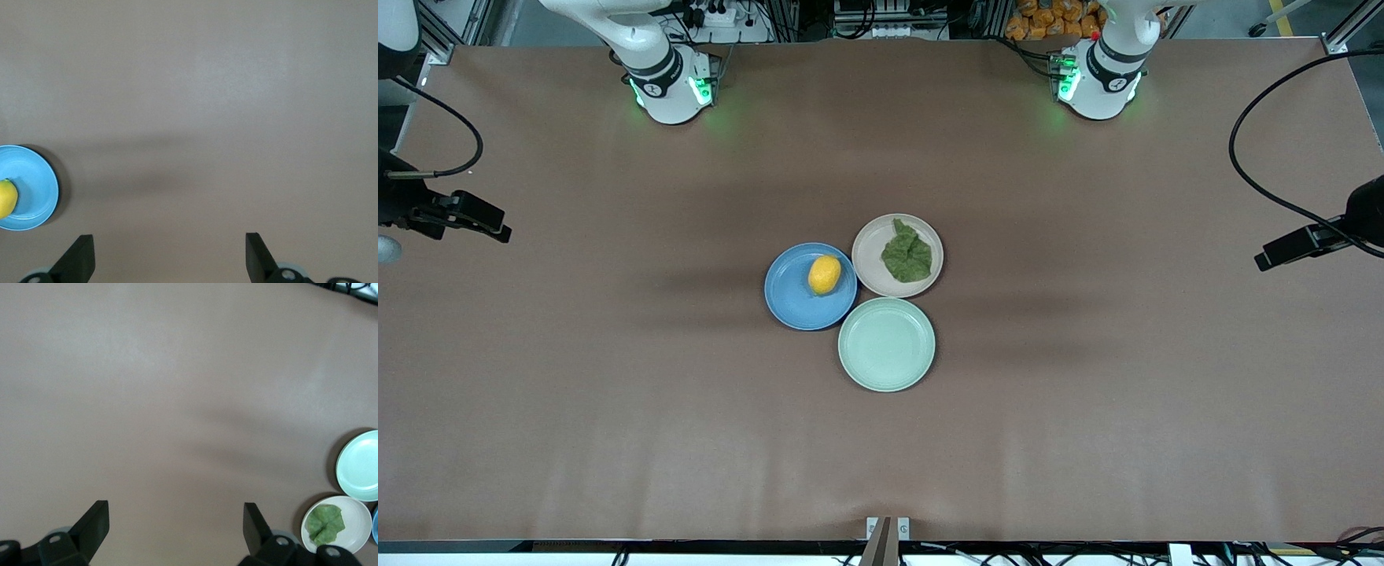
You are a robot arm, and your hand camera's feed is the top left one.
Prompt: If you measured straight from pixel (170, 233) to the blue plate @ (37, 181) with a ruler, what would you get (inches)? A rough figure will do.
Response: approx 13in

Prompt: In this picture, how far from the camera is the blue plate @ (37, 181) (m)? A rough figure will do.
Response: Estimated at 0.58m.

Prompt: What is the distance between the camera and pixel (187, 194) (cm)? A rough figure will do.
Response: 59cm from the camera.

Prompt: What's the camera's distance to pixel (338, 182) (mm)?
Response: Depth: 583mm.

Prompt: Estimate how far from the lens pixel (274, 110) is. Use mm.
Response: Maybe 563mm.

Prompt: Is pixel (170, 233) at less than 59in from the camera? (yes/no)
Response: yes

